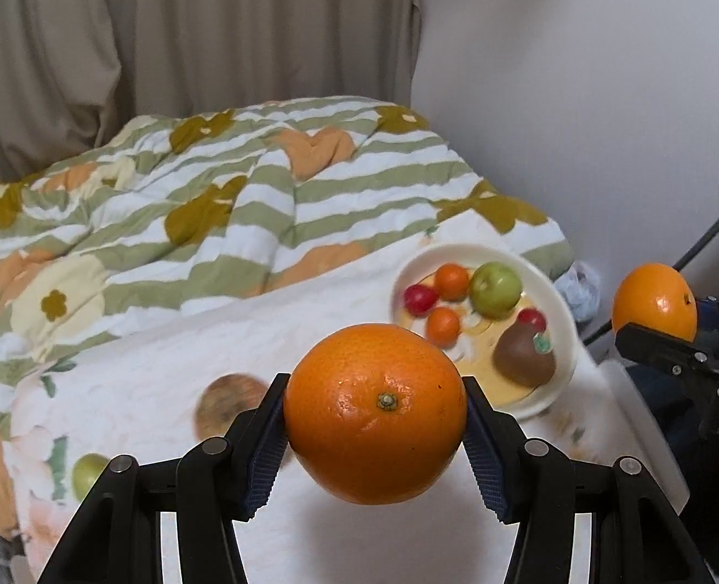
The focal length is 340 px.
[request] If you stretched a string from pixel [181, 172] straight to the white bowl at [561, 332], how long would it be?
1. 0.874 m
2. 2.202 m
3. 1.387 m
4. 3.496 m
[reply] 1.
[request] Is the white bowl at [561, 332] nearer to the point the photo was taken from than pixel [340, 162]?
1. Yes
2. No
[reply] 1.
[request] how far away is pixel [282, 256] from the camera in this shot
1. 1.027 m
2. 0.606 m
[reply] 2.
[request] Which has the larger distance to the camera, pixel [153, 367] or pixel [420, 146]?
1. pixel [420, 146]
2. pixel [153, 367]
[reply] 1.
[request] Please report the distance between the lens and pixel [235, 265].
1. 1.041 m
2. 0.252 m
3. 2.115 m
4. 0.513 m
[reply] 4.
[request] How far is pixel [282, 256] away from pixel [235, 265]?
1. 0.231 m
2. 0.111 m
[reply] 2.
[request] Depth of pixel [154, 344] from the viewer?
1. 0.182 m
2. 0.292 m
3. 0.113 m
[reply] 2.
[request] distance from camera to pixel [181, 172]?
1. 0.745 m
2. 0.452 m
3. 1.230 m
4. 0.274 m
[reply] 1.
